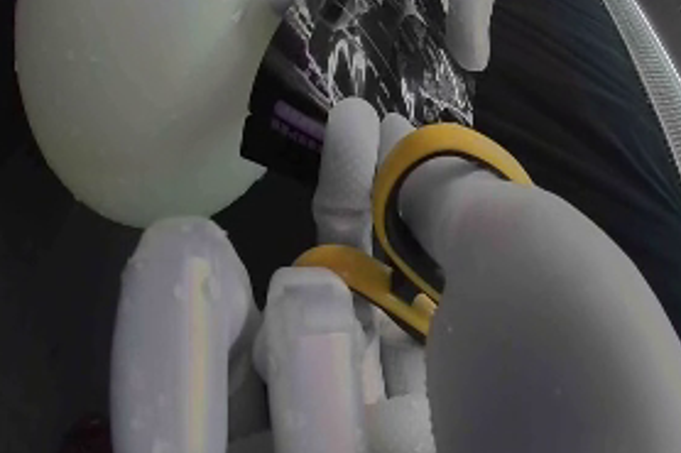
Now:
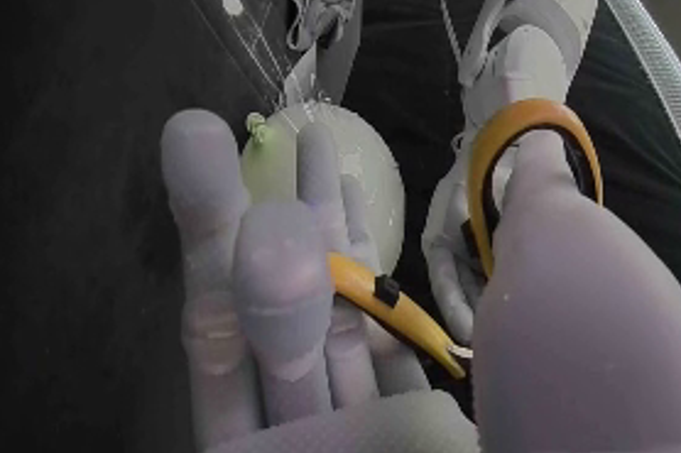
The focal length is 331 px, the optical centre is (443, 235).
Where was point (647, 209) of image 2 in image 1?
[641, 228]
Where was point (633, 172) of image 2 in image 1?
[631, 188]
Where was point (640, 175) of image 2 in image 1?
[635, 191]
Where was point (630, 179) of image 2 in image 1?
[625, 194]
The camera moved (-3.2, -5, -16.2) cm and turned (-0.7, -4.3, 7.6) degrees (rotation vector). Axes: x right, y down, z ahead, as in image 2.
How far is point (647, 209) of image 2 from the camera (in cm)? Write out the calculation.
Match in image 1: (641, 228)
Lens distortion: too large to triangulate
Depth by eye: about 121.6 cm
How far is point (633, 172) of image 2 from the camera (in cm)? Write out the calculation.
Match in image 1: (631, 188)
Lens distortion: too large to triangulate
Depth by eye: about 129.0 cm
